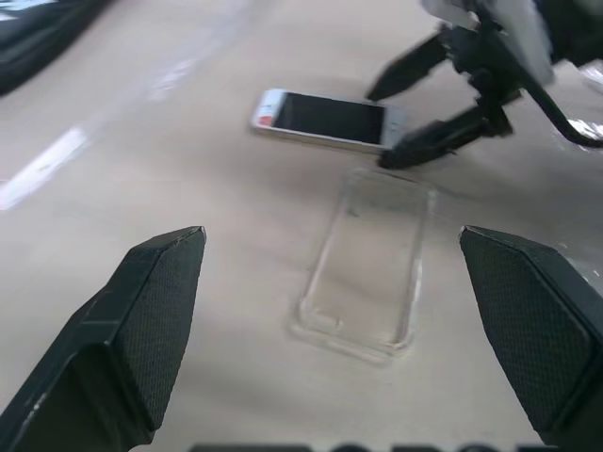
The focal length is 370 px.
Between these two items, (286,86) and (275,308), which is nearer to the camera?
(275,308)

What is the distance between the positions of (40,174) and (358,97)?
246 millimetres

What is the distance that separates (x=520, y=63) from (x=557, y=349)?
17.1 centimetres

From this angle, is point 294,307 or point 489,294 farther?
point 294,307

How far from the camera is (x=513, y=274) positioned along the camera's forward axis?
7.6cm

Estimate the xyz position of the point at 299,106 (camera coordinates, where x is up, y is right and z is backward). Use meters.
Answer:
(0.098, -0.002, -0.301)

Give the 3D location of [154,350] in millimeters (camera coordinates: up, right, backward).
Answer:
(-23, -28, -69)

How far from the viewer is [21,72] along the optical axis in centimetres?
28.4

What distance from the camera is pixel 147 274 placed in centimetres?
6.8

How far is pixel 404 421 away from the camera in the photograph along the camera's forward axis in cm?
16.3

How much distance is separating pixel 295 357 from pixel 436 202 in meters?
0.139

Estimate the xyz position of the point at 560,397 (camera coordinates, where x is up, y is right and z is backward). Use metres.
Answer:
(-0.029, 0.044, -0.063)

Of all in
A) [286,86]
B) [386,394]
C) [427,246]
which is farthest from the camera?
[286,86]

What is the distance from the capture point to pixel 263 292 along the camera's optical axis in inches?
8.16

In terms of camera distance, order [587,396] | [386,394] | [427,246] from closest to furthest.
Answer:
1. [587,396]
2. [386,394]
3. [427,246]

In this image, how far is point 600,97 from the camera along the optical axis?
30.9cm

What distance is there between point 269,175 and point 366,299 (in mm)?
113

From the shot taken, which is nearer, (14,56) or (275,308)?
(275,308)

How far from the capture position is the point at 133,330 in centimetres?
6.2

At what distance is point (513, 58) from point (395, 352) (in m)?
0.160

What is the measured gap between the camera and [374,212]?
0.243 m

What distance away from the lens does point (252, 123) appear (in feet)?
0.969

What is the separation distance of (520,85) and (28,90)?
1.126 feet
